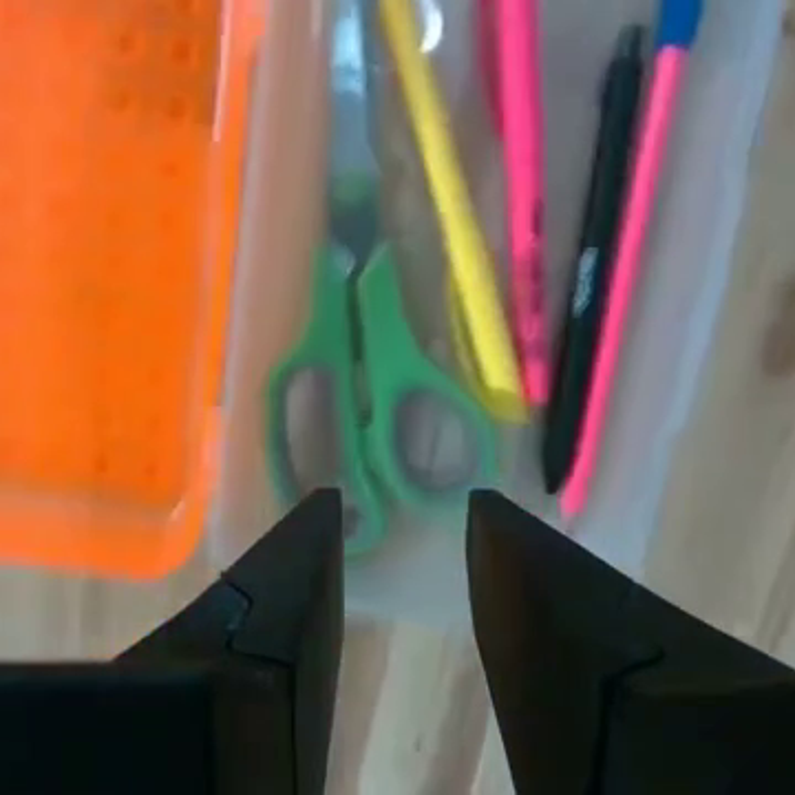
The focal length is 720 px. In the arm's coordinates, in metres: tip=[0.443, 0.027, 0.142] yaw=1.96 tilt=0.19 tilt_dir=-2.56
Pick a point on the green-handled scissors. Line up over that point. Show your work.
Green-handled scissors: pixel (356, 350)
Where the gripper would land: (397, 403)
Gap right in the picture ≈ -0.013 m
Gap up in the picture ≈ 0.017 m
Picture right, in the arm's axes = (cos(yaw), sin(yaw)) = (cos(1.96), sin(1.96)) = (-0.379, 0.925)
Picture up, in the arm's axes = (-sin(yaw), cos(yaw)) = (-0.925, -0.379)
Move = gap right × picture right + gap up × picture up = -0.013 × (-0.379, 0.925) + 0.017 × (-0.925, -0.379) = (-0.011, -0.018) m
New position = tip + move = (0.443, 0.027) + (-0.011, -0.018) = (0.432, 0.009) m
Length of the move = √((-0.011)² + (-0.018)²) = 0.021 m
Lined up to begin with (within 0.02 m)? 0.021 ≥ 0.02, so no
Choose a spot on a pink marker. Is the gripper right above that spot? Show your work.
Pink marker: pixel (637, 208)
Where the gripper would land: (397, 403)
Gap right in the picture ≈ 0.073 m
Gap up in the picture ≈ 0.060 m
Picture right, in the arm's axes = (cos(yaw), sin(yaw)) = (cos(1.96), sin(1.96)) = (-0.379, 0.925)
Picture up, in the arm's axes = (-sin(yaw), cos(yaw)) = (-0.925, -0.379)
Move = gap right × picture right + gap up × picture up = 0.073 × (-0.379, 0.925) + 0.060 × (-0.925, -0.379) = (-0.083, 0.045) m
New position = tip + move = (0.443, 0.027) + (-0.083, 0.045) = (0.360, 0.072) m
Length of the move = √((-0.083)² + 0.045²) = 0.094 m
Lined up (within 0.02 m)? 0.094 ≥ 0.02, so no
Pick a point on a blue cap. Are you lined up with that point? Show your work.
Blue cap: pixel (676, 32)
Where the gripper would land: (397, 403)
Gap right in the picture ≈ 0.079 m
Gap up in the picture ≈ 0.109 m
Picture right, in the arm's axes = (cos(yaw), sin(yaw)) = (cos(1.96), sin(1.96)) = (-0.379, 0.925)
Picture up, in the arm's axes = (-sin(yaw), cos(yaw)) = (-0.925, -0.379)
Move = gap right × picture right + gap up × picture up = 0.079 × (-0.379, 0.925) + 0.109 × (-0.925, -0.379) = (-0.131, 0.032) m
New position = tip + move = (0.443, 0.027) + (-0.131, 0.032) = (0.312, 0.059) m
Length of the move = √((-0.131)² + 0.032²) = 0.135 m
Lined up (within 0.02 m)? 0.135 ≥ 0.02, so no
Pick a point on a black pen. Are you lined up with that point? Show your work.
Black pen: pixel (626, 67)
Where the gripper would land: (397, 403)
Gap right in the picture ≈ 0.066 m
Gap up in the picture ≈ 0.100 m
Picture right, in the arm's axes = (cos(yaw), sin(yaw)) = (cos(1.96), sin(1.96)) = (-0.379, 0.925)
Picture up, in the arm's axes = (-sin(yaw), cos(yaw)) = (-0.925, -0.379)
Move = gap right × picture right + gap up × picture up = 0.066 × (-0.379, 0.925) + 0.100 × (-0.925, -0.379) = (-0.118, 0.023) m
New position = tip + move = (0.443, 0.027) + (-0.118, 0.023) = (0.325, 0.050) m
Length of the move = √((-0.118)² + 0.023²) = 0.120 m
Lined up (within 0.02 m)? 0.120 ≥ 0.02, so no
